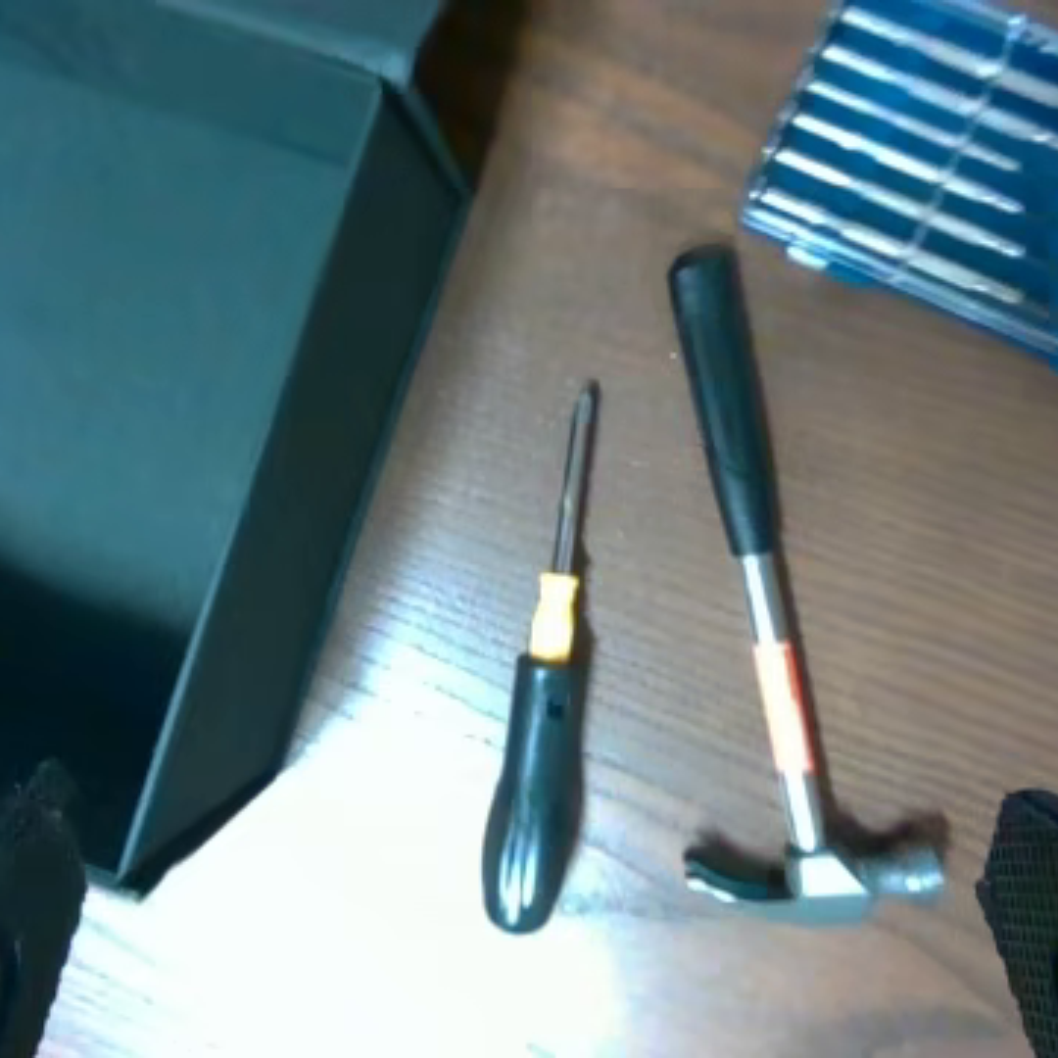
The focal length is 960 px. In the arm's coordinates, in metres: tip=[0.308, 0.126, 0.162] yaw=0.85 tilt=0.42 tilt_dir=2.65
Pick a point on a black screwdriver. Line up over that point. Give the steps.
Black screwdriver: at (536, 812)
Spot straight below the gripper: (591, 636)
Gap right in the picture ≈ -0.014 m
Gap up in the picture ≈ -0.047 m
Picture right, in the arm's axes = (cos(yaw), sin(yaw)) = (cos(0.85), sin(0.85)) = (0.660, 0.751)
Picture up, in the arm's axes = (-sin(yaw), cos(yaw)) = (-0.751, 0.660)
Move = gap right · picture right + gap up · picture up = -0.014 · (0.660, 0.751) + (-0.047) · (-0.751, 0.660) = (0.026, -0.042) m
Goal = tip + move = (0.308, 0.126) + (0.026, -0.042) = (0.334, 0.084) m
Length of the move = √(0.026² + (-0.042)²) = 0.049 m
Already lined up (within 0.02 m)? 0.049 ≥ 0.02, so no
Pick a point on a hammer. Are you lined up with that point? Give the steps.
Hammer: at (815, 891)
Spot straight below the gripper: (591, 636)
Gap right in the picture ≈ 0.062 m
Gap up in the picture ≈ -0.067 m
Picture right, in the arm's axes = (cos(yaw), sin(yaw)) = (cos(0.85), sin(0.85)) = (0.660, 0.751)
Picture up, in the arm's axes = (-sin(yaw), cos(yaw)) = (-0.751, 0.660)
Move = gap right · picture right + gap up · picture up = 0.062 · (0.660, 0.751) + (-0.067) · (-0.751, 0.660) = (0.091, 0.002) m
Goal = tip + move = (0.308, 0.126) + (0.091, 0.002) = (0.399, 0.128) m
Length of the move = √(0.091² + 0.002²) = 0.091 m
Lined up (within 0.02 m)? 0.091 ≥ 0.02, so no
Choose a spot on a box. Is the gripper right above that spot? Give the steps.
Box: at (24, 239)
Spot straight below the gripper: (591, 636)
Gap right in the picture ≈ -0.169 m
Gap up in the picture ≈ 0.117 m
Picture right, in the arm's axes = (cos(yaw), sin(yaw)) = (cos(0.85), sin(0.85)) = (0.660, 0.751)
Picture up, in the arm's axes = (-sin(yaw), cos(yaw)) = (-0.751, 0.660)
Move = gap right · picture right + gap up · picture up = -0.169 · (0.660, 0.751) + 0.117 · (-0.751, 0.660) = (-0.199, -0.050) m
Goal = tip + move = (0.308, 0.126) + (-0.199, -0.050) = (0.109, 0.076) m
Length of the move = √((-0.199)² + (-0.050)²) = 0.205 m
Lined up (within 0.02 m)? 0.205 ≥ 0.02, so no
